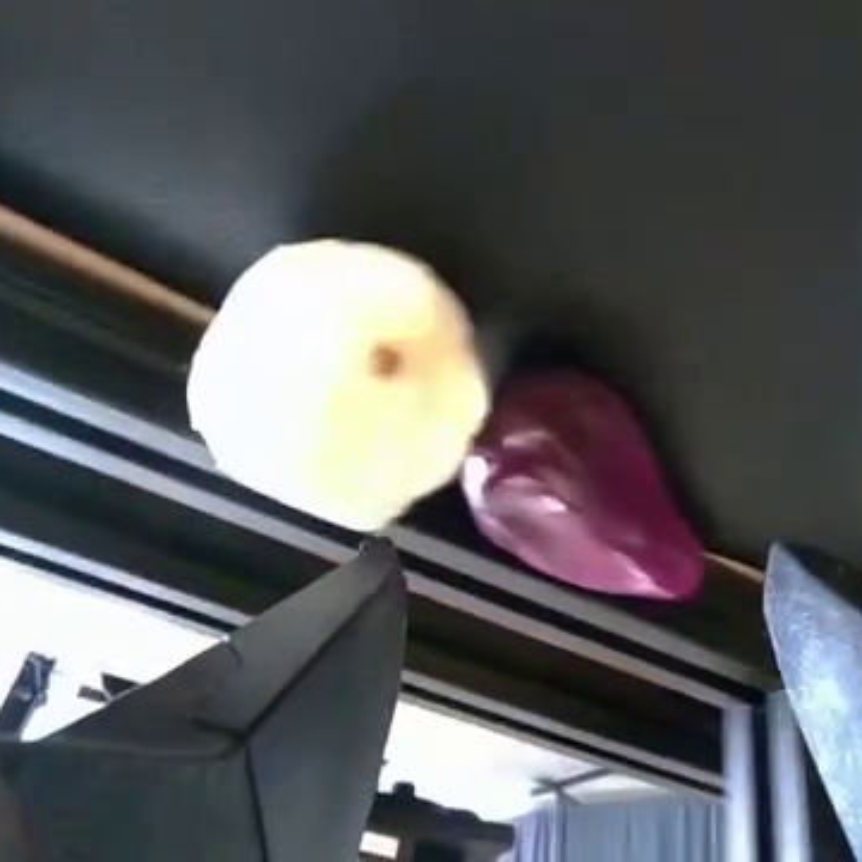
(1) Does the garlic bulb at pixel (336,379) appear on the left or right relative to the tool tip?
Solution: Left
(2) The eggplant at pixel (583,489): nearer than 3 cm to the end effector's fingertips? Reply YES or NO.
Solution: YES
